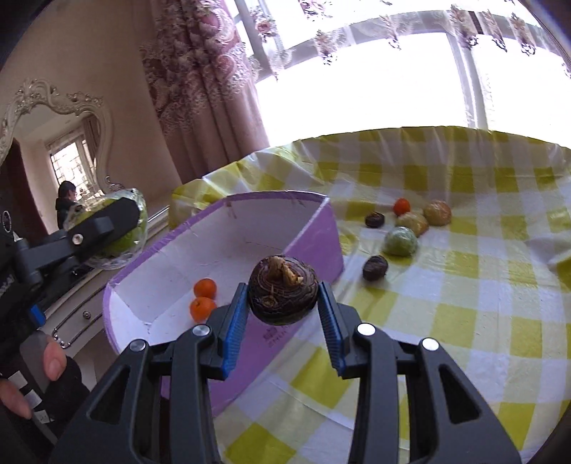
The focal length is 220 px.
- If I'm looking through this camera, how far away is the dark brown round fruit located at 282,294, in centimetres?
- about 10.5 centimetres
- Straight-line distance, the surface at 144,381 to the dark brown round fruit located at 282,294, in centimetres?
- about 7.4 centimetres
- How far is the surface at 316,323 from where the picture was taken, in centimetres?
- about 26.4 centimetres
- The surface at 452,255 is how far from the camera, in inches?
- about 10.8 inches
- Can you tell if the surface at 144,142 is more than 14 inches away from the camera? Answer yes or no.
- yes
